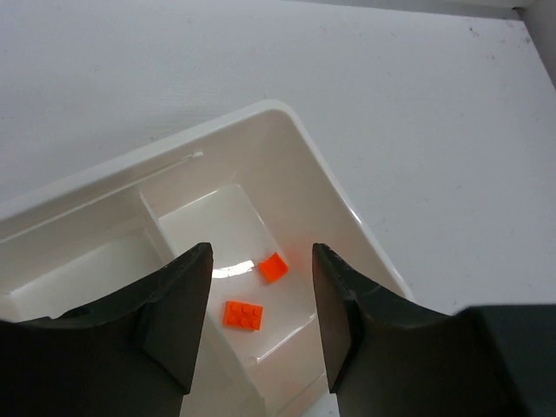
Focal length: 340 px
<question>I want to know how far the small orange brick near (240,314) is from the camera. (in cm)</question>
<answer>22.8 centimetres</answer>
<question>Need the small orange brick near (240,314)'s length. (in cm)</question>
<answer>2.5 centimetres</answer>
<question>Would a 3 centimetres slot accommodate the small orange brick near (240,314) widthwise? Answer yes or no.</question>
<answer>yes</answer>
